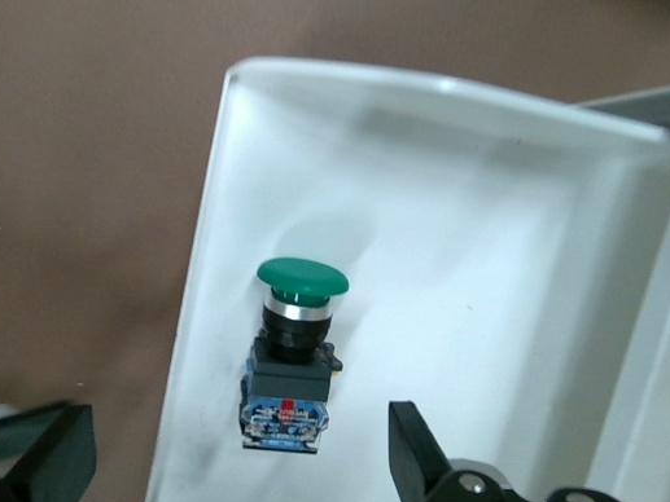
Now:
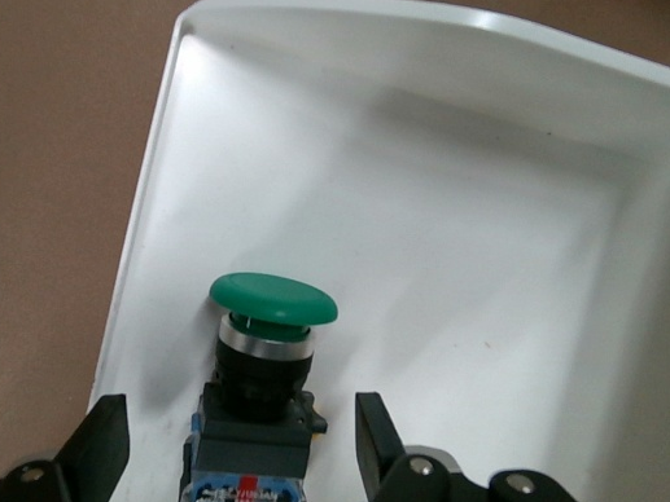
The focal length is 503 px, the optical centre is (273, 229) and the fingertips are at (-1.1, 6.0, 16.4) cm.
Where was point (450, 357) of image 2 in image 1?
[441, 317]
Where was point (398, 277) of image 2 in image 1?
[399, 257]
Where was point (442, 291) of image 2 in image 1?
[434, 266]
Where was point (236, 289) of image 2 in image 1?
[275, 271]
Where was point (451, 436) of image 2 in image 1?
[442, 377]
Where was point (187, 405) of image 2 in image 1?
[242, 352]
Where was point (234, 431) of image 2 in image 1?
[276, 369]
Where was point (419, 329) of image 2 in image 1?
[416, 295]
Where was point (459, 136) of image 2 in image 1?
[446, 148]
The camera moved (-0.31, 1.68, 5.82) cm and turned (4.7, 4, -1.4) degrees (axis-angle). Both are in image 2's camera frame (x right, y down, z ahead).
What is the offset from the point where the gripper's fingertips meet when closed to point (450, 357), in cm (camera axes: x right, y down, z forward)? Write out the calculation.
In image 1: (441, 317)
Lens distortion: small
Without the rotation = (441, 317) rotated by (-4.7, -4, 1.4) degrees = (403, 362)
Shift in x = 403 - 450 = -47 px
Pixels from centre = 403 - 273 = 130 px
Depth = (focal length * move right - pixels from centre * move ahead) / shift = (503 * (-0.31) - 130 * 5.82) / (-47) = (-155.93 - 756.6) / (-47) = -912.53 / (-47) = 19.4 cm
Right of the camera = (x - centre x) * depth / focal length = (450 - 273) * 19.4 / 503 = 6.8 cm
Down from the camera = (y - centre y) * depth / focal length = (357 - 229) * 19.4 / 503 = 4.9 cm
From the fingertips = (right, down, depth) - fingertips = (6.8, 4.9, 19.4) - (-1.1, 6.0, 16.4) = (7.9, -1.1, 3.0) cm
Between the fingers? no
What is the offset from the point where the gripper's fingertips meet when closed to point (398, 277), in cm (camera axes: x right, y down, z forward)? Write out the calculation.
In image 1: (399, 257)
Lens distortion: small
Without the rotation = (399, 257) rotated by (-4.7, -4, 1.4) degrees = (362, 301)
Shift in x = 362 - 398 = -36 px
Pixels from centre = 362 - 273 = 89 px
Depth = (focal length * move right - pixels from centre * move ahead) / shift = (503 * (-0.31) - 89 * 5.82) / (-36) = (-155.93 - 517.98) / (-36) = -673.91 / (-36) = 18.7 cm
Right of the camera = (x - centre x) * depth / focal length = (398 - 273) * 18.7 / 503 = 4.6 cm
Down from the camera = (y - centre y) * depth / focal length = (277 - 229) * 18.7 / 503 = 1.8 cm
From the fingertips = (right, down, depth) - fingertips = (4.6, 1.8, 18.7) - (-1.1, 6.0, 16.4) = (5.7, -4.2, 2.3) cm
Between the fingers? no
